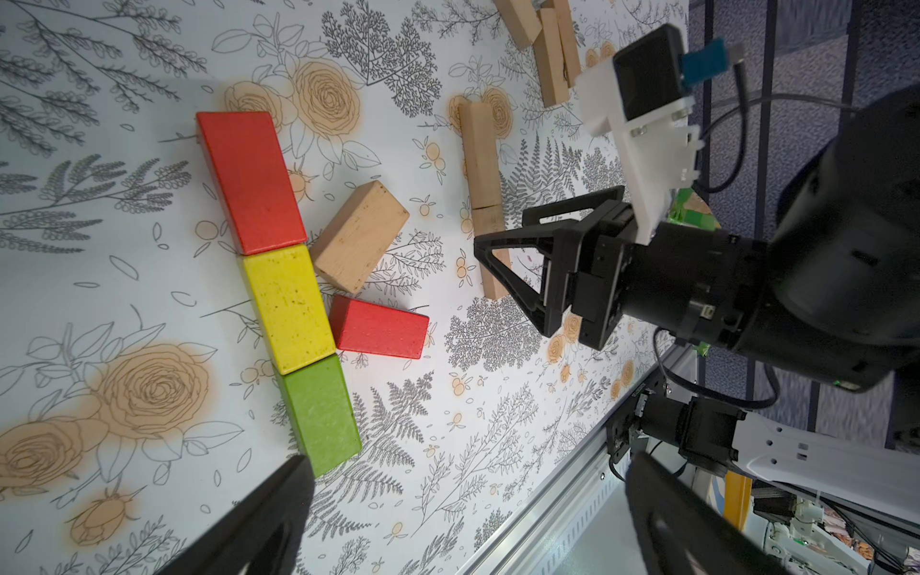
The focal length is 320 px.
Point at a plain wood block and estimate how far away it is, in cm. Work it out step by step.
Pixel: (359, 234)
Edges: (327, 280), (390, 193)
Apparent span = sqrt((390 - 327)^2 + (280 - 193)^2) = 107 px
Actual span: about 6.1 cm
Depth = focal length * actual span / apparent span = 320 * 6.1 / 107 = 18.2 cm
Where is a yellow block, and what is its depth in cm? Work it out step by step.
Pixel: (279, 270)
Edges: (273, 250), (306, 365)
Apparent span = sqrt((306 - 273)^2 + (365 - 250)^2) = 120 px
Actual span: about 5.8 cm
Depth = focal length * actual span / apparent span = 320 * 5.8 / 120 = 15.5 cm
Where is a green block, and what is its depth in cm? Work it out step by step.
Pixel: (314, 392)
Edges: (307, 366), (337, 465)
Apparent span = sqrt((337 - 307)^2 + (465 - 366)^2) = 103 px
Actual span: about 5.9 cm
Depth = focal length * actual span / apparent span = 320 * 5.9 / 103 = 18.3 cm
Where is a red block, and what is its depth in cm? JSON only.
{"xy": [237, 136], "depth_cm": 14.6}
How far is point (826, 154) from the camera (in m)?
0.12
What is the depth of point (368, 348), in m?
0.20
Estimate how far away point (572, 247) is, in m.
0.17
